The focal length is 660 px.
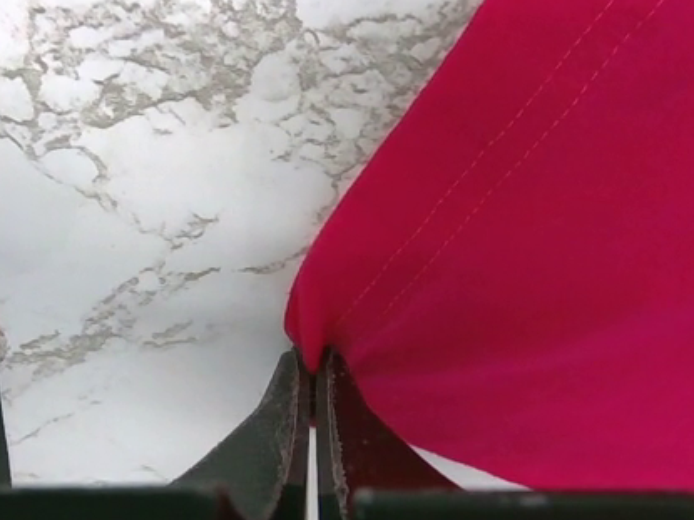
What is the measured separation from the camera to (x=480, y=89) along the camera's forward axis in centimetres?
11.6

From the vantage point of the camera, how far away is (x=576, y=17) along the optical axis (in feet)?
0.36

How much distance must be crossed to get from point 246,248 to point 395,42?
5.0cm

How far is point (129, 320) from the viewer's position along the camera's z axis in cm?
14.6

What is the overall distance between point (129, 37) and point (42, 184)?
0.119 feet

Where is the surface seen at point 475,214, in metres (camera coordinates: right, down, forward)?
(0.025, -0.009, 0.128)

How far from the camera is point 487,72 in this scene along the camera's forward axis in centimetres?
11.5

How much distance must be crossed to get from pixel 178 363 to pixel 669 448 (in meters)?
0.12

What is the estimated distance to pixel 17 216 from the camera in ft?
0.43

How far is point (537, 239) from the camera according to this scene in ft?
0.43

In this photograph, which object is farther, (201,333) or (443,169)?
(201,333)

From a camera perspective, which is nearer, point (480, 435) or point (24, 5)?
point (24, 5)

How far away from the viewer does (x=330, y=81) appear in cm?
11.6

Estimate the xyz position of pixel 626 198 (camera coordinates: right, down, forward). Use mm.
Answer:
(53, -12, 126)

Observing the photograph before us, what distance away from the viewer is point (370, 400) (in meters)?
0.15

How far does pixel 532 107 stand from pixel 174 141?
2.58 inches

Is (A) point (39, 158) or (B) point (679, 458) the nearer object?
(A) point (39, 158)
